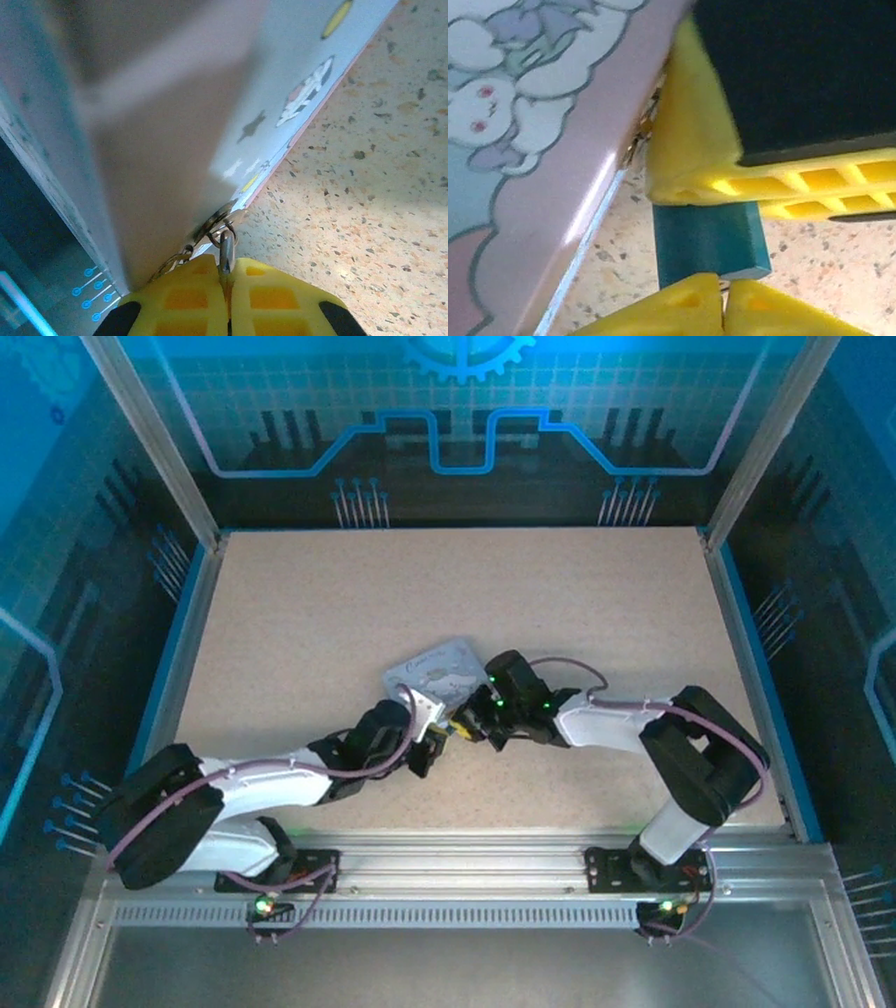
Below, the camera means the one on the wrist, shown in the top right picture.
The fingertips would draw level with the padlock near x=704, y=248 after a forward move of 0.008 meters.
